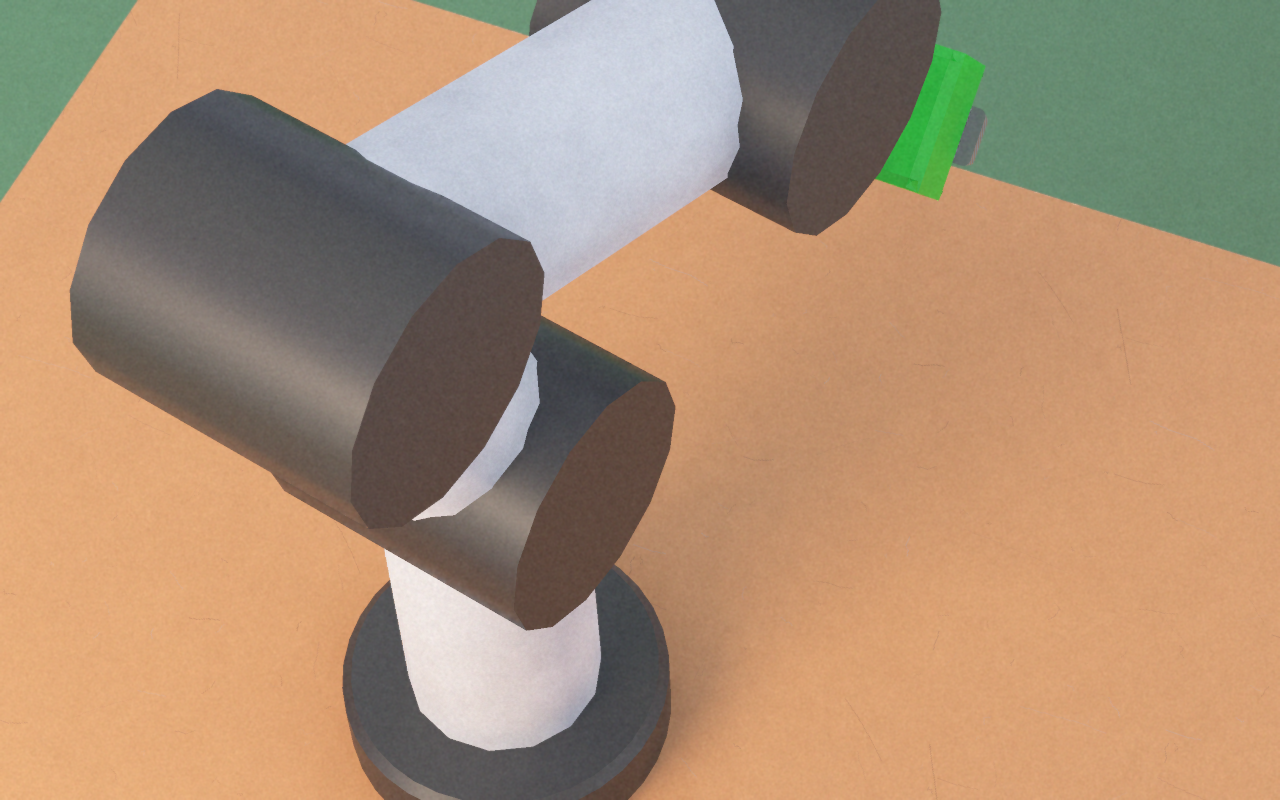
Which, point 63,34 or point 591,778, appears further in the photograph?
point 63,34

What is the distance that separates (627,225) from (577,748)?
28.7cm

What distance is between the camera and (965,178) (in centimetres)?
147.0

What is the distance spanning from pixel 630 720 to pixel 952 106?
0.27m

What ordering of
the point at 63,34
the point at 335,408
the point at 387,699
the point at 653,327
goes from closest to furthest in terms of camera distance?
the point at 335,408 < the point at 387,699 < the point at 653,327 < the point at 63,34

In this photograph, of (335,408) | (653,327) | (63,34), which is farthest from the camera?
(63,34)

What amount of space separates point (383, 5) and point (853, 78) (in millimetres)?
494

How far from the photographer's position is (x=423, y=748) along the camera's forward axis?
50.18 inches

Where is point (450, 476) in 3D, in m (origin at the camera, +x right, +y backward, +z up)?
(-0.059, -1.020, -0.024)

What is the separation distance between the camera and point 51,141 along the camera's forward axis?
59.16 inches

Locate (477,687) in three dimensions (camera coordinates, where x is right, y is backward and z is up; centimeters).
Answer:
(-6.2, -123.2, -10.9)

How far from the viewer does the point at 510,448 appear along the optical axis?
109.4cm

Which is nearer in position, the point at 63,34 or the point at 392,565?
the point at 392,565

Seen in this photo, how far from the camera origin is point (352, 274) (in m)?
0.95

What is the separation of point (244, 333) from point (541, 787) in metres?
0.36

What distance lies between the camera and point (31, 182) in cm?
148.9

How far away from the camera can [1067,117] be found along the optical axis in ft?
7.52

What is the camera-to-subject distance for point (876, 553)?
1359mm

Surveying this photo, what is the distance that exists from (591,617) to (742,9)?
27.5 centimetres

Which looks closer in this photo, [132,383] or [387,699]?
[132,383]

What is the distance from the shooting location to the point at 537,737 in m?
1.27

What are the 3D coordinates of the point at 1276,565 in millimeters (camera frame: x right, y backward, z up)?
(264, -1348, -69)

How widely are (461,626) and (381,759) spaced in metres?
0.10
